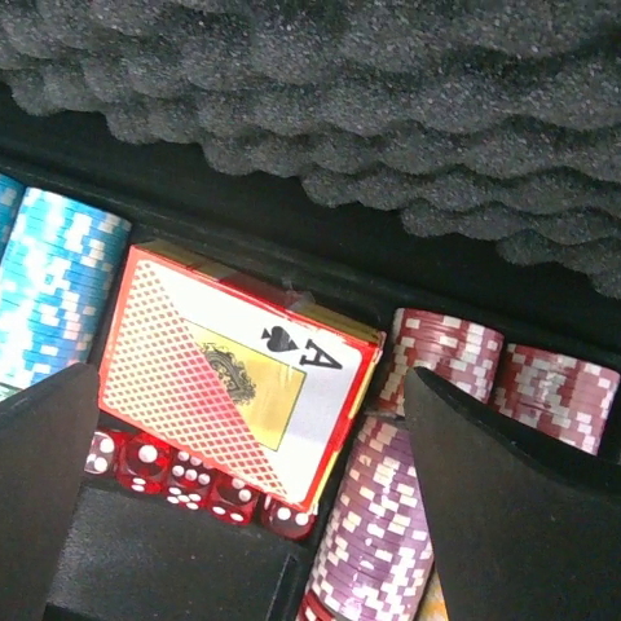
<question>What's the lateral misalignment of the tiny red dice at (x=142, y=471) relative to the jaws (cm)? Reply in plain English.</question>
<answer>The lateral offset of the tiny red dice at (x=142, y=471) from the gripper fingertips is 4.1 cm left.</answer>
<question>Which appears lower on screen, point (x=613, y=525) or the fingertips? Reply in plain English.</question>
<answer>In the camera image, point (x=613, y=525) appears lower than the fingertips.</answer>
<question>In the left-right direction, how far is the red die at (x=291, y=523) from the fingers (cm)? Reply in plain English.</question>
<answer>The side offset from the fingertips to the red die at (x=291, y=523) works out to 1.4 cm right.</answer>
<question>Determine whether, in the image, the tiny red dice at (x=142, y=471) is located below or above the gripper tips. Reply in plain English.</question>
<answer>The tiny red dice at (x=142, y=471) appears below the gripper tips in the image.</answer>
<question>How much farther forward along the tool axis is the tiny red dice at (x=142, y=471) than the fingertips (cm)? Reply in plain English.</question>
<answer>The axial distance from the jaws to the tiny red dice at (x=142, y=471) is 0.5 cm.</answer>
